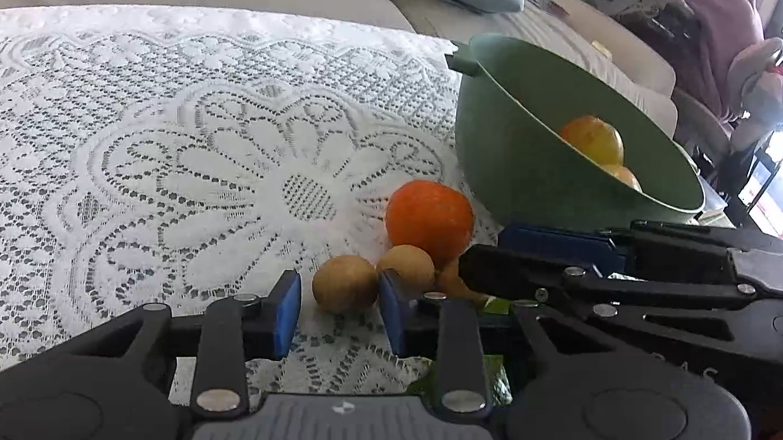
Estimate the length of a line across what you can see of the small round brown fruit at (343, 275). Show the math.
Real span ≈ 2.2 cm
Opposite edges: (341, 256), (348, 312)
Span in the image = sqrt((348 - 341)^2 + (312 - 256)^2) = 56 px
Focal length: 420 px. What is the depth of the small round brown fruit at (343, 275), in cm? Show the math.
Depth = focal length * real span / span in the image = 420 * 2.2 / 56 = 16.5 cm
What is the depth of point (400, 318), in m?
0.107
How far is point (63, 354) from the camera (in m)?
0.064
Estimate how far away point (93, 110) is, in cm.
22.7
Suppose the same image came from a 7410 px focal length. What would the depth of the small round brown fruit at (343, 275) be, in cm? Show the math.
Depth = focal length * real span / span in the image = 7410 * 2.2 / 56 = 291.1 cm
